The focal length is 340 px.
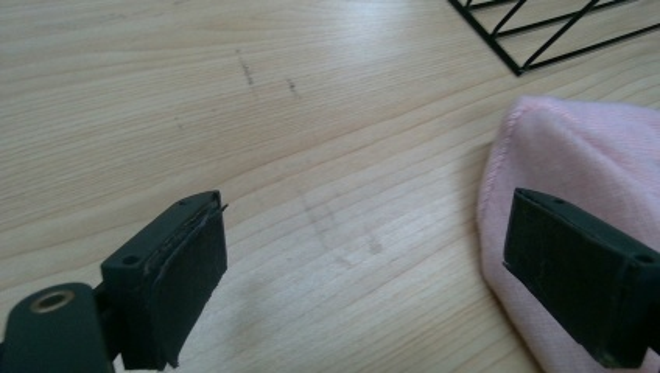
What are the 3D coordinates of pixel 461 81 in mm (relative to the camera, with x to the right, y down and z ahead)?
(81, -65, 208)

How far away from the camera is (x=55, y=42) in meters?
0.188

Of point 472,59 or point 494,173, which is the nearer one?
point 494,173

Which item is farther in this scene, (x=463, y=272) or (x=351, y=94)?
(x=351, y=94)

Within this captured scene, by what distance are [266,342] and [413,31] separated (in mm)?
206

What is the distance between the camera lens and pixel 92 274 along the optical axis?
0.134 metres

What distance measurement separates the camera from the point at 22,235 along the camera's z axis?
13.8cm

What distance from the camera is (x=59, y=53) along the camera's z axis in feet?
0.605

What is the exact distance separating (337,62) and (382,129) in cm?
5.4

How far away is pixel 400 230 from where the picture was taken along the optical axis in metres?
0.157

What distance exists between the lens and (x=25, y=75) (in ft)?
0.574

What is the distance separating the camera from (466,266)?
0.501ft

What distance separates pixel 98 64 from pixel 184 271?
0.169 metres

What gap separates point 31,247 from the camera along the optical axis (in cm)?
13.6

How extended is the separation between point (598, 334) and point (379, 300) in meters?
0.082

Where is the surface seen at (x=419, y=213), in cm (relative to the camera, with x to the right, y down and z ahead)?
(4.3, 1.3, 16.3)

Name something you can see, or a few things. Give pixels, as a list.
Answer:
- rack (537,39)
- pink hat (576,156)

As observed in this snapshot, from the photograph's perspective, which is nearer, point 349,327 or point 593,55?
point 349,327
